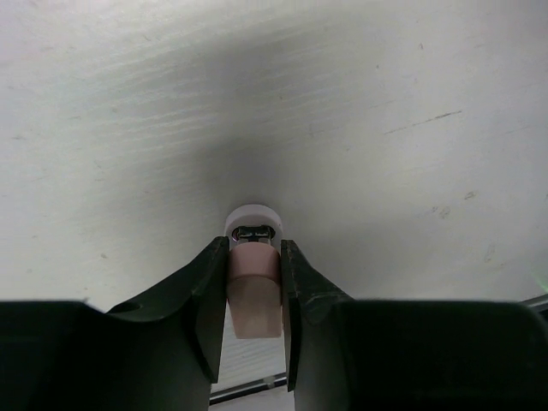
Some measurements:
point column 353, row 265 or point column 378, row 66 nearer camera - point column 378, row 66
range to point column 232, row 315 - 12.9 centimetres
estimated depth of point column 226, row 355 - 21.4 centimetres
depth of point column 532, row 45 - 14.0 centimetres
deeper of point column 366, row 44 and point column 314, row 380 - point column 366, row 44
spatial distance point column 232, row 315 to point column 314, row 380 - 7.5 centimetres
